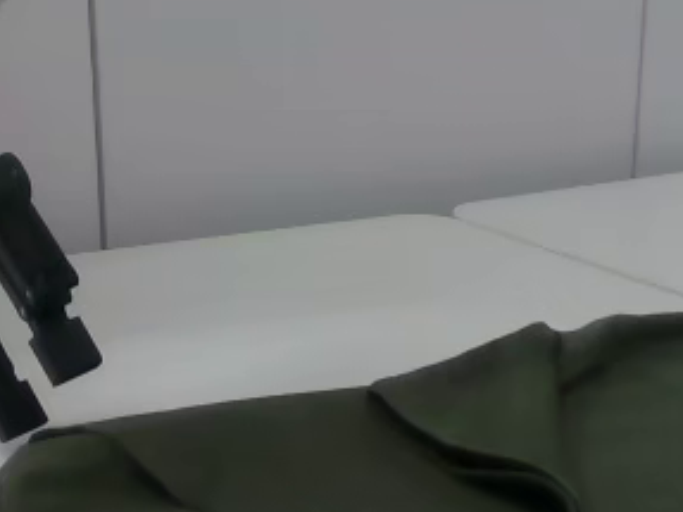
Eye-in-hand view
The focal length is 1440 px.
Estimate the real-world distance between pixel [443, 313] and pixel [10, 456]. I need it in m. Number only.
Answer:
0.255
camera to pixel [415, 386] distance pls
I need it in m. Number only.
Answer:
0.574
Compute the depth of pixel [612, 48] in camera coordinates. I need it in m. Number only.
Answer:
1.025
